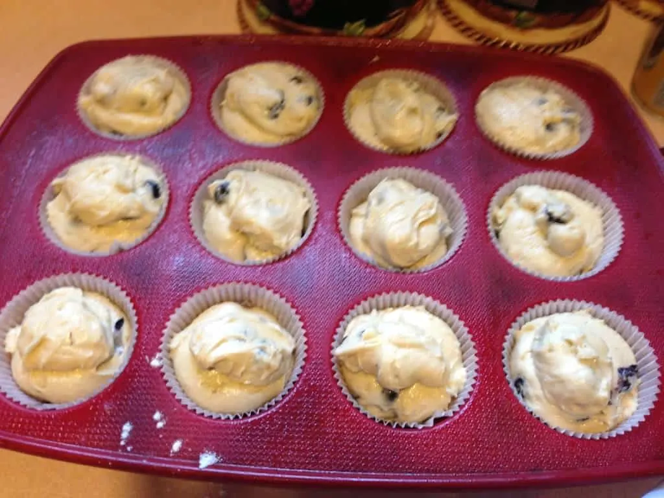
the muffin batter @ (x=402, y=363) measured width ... 5.6 cm
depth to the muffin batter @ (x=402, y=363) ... 35.4 cm
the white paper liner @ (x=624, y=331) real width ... 7.0 cm
